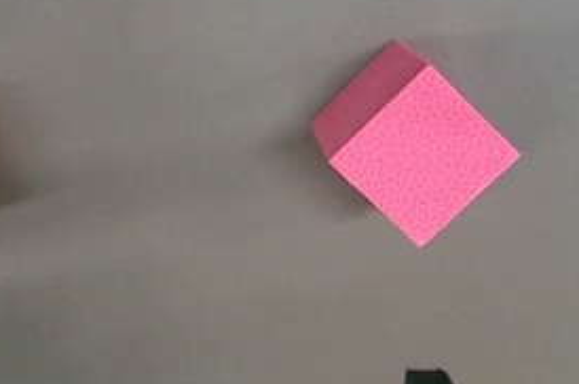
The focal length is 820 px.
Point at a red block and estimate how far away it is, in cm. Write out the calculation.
Position in the image: (417, 140)
Edge pixels: (348, 82), (471, 204)
Span in pixels = √((471 − 348)² + (204 − 82)²) = 173 px
Real span ≈ 8.1 cm
Depth = focal length × real span / span in pixels = 820 × 8.1 / 173 = 38.4 cm
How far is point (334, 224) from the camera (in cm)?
42.5
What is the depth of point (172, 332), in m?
0.438
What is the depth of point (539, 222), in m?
0.427
